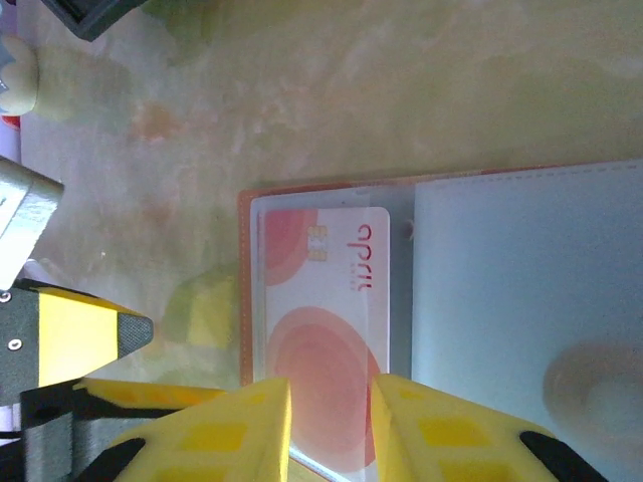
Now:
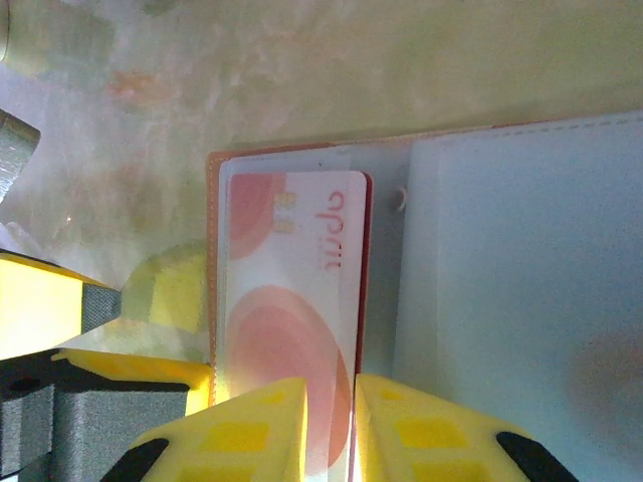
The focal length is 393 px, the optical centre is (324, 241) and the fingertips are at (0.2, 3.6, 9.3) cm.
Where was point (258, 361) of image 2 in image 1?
[299, 373]
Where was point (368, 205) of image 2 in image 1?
[391, 235]
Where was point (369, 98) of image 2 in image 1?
[377, 144]
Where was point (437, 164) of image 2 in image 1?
[439, 201]
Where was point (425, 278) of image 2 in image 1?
[438, 295]
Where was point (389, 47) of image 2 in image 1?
[392, 102]
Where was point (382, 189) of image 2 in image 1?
[397, 222]
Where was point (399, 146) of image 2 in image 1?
[408, 186]
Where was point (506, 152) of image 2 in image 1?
[495, 193]
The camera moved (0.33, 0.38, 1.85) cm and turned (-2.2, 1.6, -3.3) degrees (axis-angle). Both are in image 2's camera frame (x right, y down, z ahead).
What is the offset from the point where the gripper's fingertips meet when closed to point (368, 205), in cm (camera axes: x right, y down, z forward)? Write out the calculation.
Same point in image 1: (391, 235)
Lens distortion: small
Corrected for the turn = (391, 235) rotated by (2.2, -1.6, 3.3) degrees = (380, 223)
Disparity in y = 223 - 205 = 18 px
Pixels from centre = 223 - 241 = -18 px
Depth = (focal length * move down - pixels from centre * move ahead) / disparity = (393 * 0.38 - (-18) * 1.85) / 18 = (149.34 - (-33.3)) / 18 = 182.64 / 18 = 10.1 cm
Right of the camera = (x - centre x) * depth / focal length = (368 - 324) * 10.1 / 393 = 1.1 cm
Down from the camera = (y - centre y) * depth / focal length = (205 - 241) * 10.1 / 393 = -0.9 cm
From the fingertips = (right, down, depth) - fingertips = (1.1, -0.9, 10.1) - (0.2, 3.6, 9.3) = (0.9, -4.5, 0.8) cm
Is that point where the fingertips would close? no
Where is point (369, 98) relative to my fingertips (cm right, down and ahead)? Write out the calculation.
Same point in image 1: (377, 144)
Lens distortion: small
Corrected for the turn = (377, 144) rotated by (2.2, -1.6, 3.3) degrees = (372, 131)
Disparity in y = 131 - 98 = 33 px
Pixels from centre = 131 - 241 = -110 px
Depth = (focal length * move down - pixels from centre * move ahead) / disparity = (393 * 0.38 - (-110) * 1.85) / 33 = (149.34 - (-203.5)) / 33 = 352.84 / 33 = 10.7 cm
Right of the camera = (x - centre x) * depth / focal length = (369 - 324) * 10.7 / 393 = 1.2 cm
Down from the camera = (y - centre y) * depth / focal length = (98 - 241) * 10.7 / 393 = -3.9 cm
From the fingertips = (right, down, depth) - fingertips = (1.2, -3.9, 10.7) - (0.2, 3.6, 9.3) = (1.0, -7.5, 1.4) cm
Is that point where the fingertips would close? no
